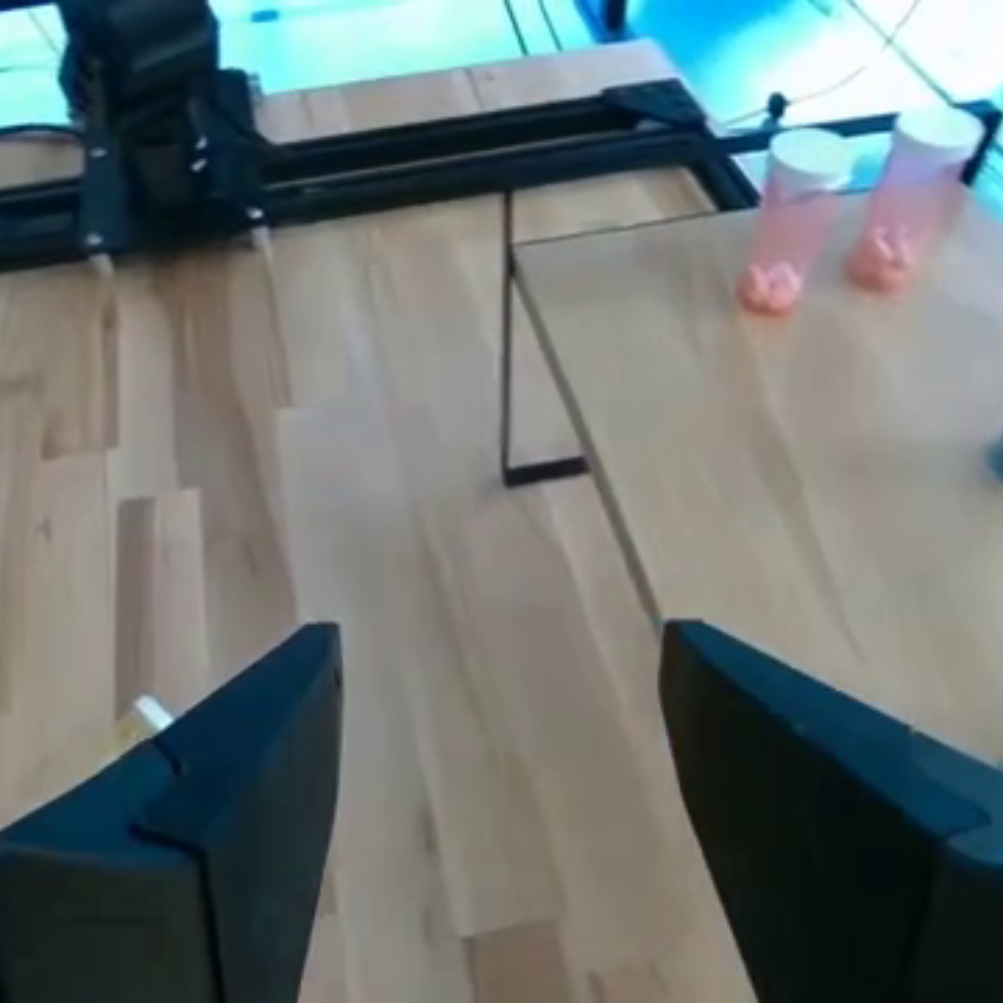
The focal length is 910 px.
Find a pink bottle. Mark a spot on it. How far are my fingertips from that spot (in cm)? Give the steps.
Where the fingertips would meet: pixel (518, 654), depth ≈ 10.9 cm
Pink bottle: pixel (812, 154), depth ≈ 29.6 cm
Ahead = object depth − fingertip depth = 29.6 − 10.9 = 18.7 cm
Right of the fingertips ≈ 11.5 cm
Down from the fingertips ≈ -13.3 cm
Distance = √(ahead² + right² + down²) = √(18.7² + 11.5² + (-13.3)²) = 25.7 cm
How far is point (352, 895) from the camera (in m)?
0.35
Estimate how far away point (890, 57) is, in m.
2.35
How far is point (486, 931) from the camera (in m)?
0.34
